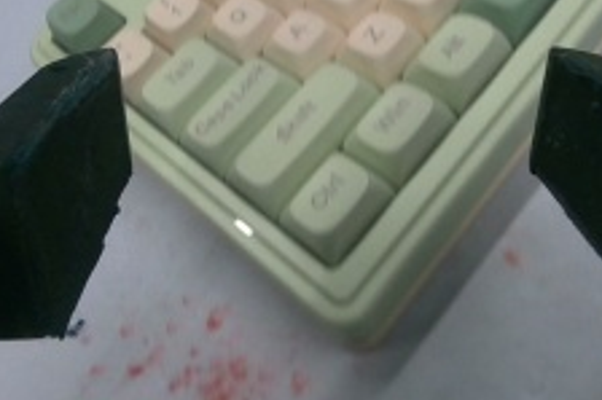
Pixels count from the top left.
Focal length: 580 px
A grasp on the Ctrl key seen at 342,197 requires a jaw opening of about 22 mm.
